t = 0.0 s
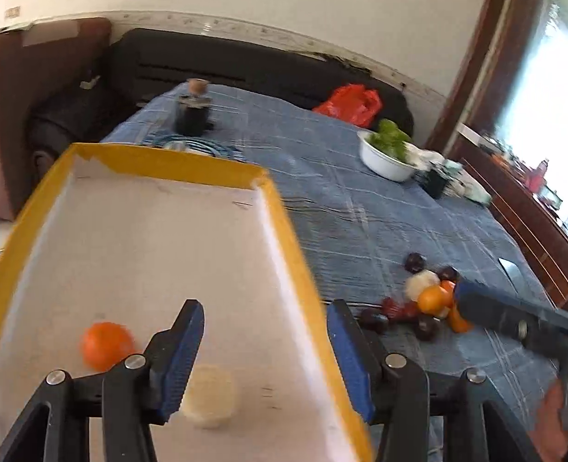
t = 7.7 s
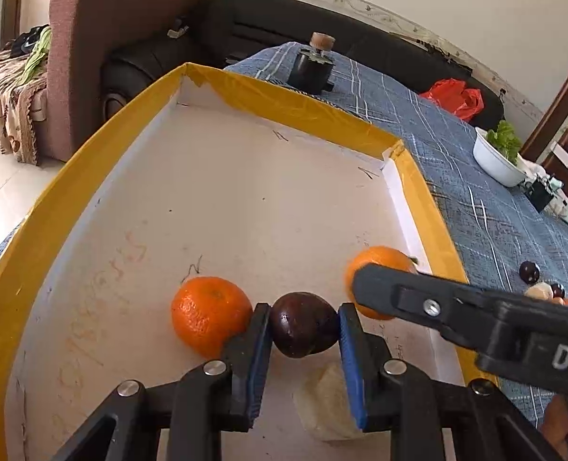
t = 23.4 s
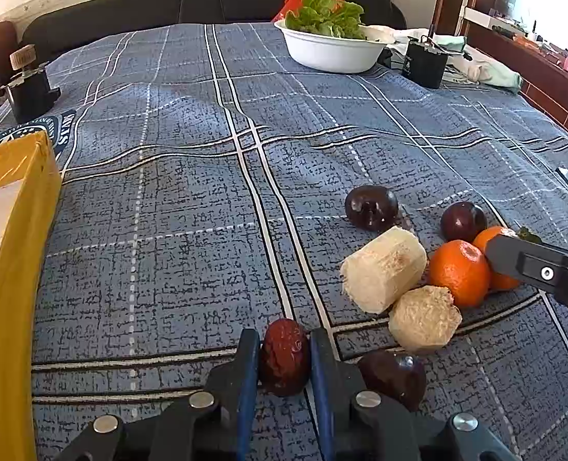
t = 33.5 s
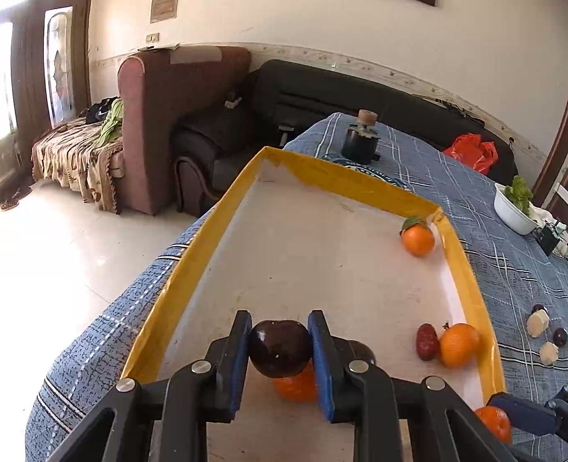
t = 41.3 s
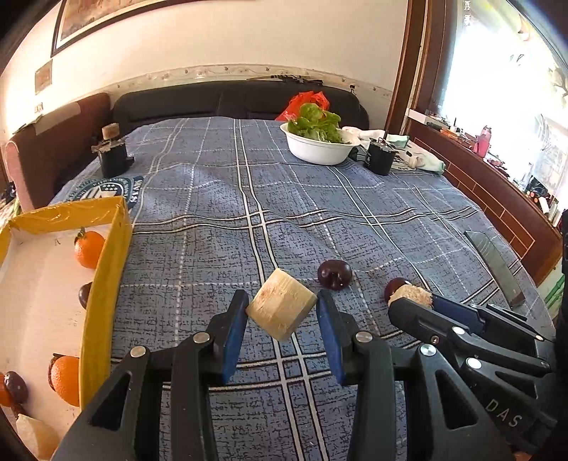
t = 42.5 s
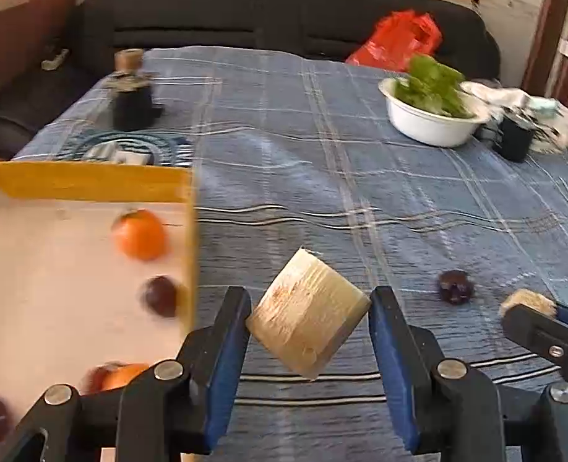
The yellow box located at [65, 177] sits 28 cm from the camera.
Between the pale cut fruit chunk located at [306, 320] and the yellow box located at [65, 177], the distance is 27 cm.
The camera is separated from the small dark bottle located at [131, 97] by 40 cm.
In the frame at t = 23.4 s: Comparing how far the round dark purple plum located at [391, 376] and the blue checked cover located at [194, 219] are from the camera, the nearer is the round dark purple plum.
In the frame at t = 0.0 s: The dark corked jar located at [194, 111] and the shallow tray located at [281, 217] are 27 cm apart.
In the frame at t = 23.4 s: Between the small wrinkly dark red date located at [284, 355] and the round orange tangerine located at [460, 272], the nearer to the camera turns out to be the small wrinkly dark red date.
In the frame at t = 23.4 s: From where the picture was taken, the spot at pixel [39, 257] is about 14 cm away.
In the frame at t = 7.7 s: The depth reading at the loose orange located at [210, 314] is 10 cm.
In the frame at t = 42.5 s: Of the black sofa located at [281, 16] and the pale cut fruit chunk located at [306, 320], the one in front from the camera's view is the pale cut fruit chunk.
